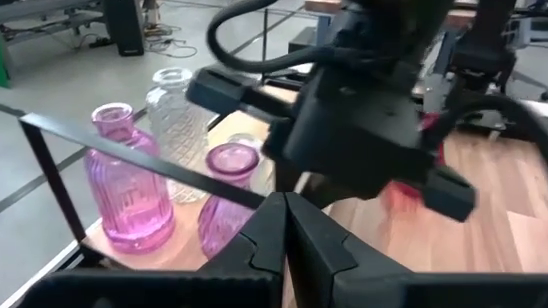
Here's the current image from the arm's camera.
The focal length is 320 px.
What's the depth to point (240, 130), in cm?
46.4 centimeters.
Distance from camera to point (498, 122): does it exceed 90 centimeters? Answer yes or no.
No.
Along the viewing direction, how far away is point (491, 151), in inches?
21.0 inches.
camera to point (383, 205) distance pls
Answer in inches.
16.5 inches.
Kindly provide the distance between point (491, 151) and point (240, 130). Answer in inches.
15.9 inches.
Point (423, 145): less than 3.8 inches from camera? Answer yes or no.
No.
